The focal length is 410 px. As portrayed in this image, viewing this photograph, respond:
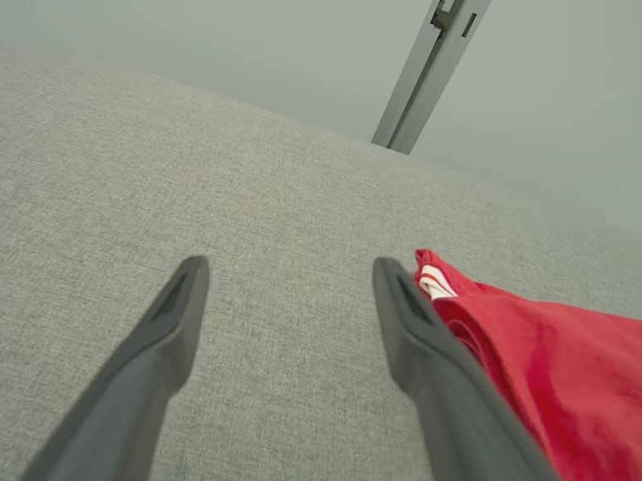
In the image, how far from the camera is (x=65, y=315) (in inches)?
6.78

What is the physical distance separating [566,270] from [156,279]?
31.8cm

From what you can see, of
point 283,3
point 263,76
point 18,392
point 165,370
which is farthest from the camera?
point 263,76

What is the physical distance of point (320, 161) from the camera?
36.0 centimetres

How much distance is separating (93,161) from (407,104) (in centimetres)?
59.6

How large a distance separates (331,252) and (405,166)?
20.0 cm

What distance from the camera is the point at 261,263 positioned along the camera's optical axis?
23.6 cm

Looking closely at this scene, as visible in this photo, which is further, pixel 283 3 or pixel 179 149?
pixel 283 3

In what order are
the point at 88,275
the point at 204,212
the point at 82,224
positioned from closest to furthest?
the point at 88,275 → the point at 82,224 → the point at 204,212

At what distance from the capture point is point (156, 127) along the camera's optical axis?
317mm

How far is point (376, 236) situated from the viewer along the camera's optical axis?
29.4cm

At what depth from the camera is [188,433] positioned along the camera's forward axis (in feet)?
0.516

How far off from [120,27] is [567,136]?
31.27 inches

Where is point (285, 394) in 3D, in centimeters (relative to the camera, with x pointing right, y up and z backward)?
(-1.6, -7.0, -18.2)

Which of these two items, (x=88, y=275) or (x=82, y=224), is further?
(x=82, y=224)

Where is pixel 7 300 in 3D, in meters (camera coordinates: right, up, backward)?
(-0.141, -0.027, -0.167)

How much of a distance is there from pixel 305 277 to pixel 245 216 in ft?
0.198

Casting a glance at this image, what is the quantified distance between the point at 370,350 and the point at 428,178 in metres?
0.244

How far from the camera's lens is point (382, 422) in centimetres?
18.9

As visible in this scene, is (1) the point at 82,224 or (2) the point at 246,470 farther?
(1) the point at 82,224

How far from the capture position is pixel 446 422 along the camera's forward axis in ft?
0.224

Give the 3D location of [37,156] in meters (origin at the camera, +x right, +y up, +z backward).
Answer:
(-0.182, 0.054, -0.242)

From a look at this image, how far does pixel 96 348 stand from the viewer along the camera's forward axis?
0.167 metres
